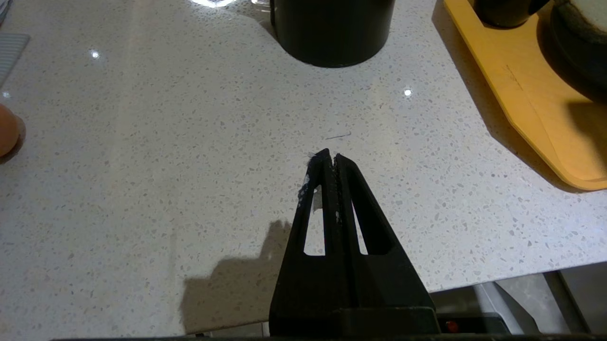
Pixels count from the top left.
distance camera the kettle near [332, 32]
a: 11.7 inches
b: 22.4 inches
a
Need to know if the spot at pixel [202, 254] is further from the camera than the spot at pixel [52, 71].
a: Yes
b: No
b
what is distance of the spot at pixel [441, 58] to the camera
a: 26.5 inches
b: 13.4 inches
b
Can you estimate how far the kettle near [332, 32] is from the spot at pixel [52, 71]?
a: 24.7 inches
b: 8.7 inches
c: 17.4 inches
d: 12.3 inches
d
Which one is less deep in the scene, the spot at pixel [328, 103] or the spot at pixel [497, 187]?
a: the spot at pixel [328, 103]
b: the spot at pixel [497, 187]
b
